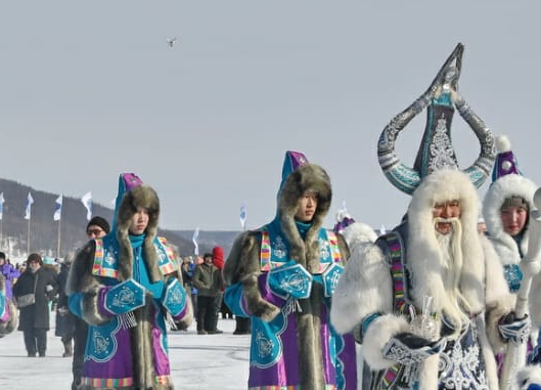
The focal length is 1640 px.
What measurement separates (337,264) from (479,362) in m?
1.50

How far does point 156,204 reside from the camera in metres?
10.3

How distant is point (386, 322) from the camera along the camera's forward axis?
7425mm

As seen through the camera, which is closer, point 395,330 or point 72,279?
point 395,330

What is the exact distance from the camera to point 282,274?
8663 millimetres

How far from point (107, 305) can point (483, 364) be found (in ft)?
9.82

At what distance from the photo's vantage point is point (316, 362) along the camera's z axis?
8.84 meters

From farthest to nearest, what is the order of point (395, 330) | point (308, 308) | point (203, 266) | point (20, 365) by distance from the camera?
1. point (203, 266)
2. point (20, 365)
3. point (308, 308)
4. point (395, 330)

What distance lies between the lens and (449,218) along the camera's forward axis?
7617 mm

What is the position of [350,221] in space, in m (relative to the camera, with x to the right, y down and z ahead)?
(0.74, 0.25, 15.28)

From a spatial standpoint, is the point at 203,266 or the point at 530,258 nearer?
the point at 530,258

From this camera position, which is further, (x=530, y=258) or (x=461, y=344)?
(x=530, y=258)

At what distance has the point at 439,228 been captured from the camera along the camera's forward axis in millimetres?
7626

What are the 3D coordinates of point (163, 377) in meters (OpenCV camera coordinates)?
(-0.66, 1.11, 10.00)

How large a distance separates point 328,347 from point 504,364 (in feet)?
4.32

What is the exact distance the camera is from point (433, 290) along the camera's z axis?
7459 millimetres

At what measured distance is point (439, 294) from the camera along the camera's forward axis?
24.5ft

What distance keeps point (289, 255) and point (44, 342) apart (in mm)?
20203

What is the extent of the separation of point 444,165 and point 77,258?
2719 mm

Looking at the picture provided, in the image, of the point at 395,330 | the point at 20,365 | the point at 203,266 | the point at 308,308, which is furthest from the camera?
the point at 203,266

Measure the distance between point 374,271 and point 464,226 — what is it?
1.54 ft

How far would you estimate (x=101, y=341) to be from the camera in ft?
32.9

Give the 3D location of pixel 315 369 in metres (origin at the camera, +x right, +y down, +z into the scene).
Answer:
(0.24, 0.93, 8.80)
